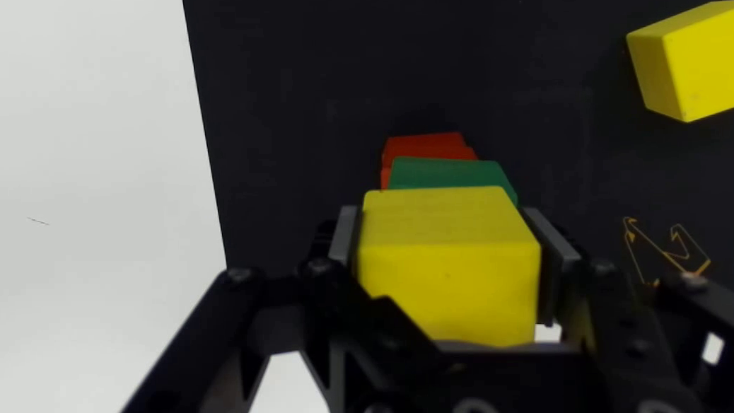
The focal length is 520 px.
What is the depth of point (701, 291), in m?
0.12
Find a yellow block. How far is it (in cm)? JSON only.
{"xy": [447, 244], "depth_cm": 14.1}
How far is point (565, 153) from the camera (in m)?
0.35
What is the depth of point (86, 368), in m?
0.48
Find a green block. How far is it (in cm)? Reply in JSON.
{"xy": [419, 173], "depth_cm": 22.9}
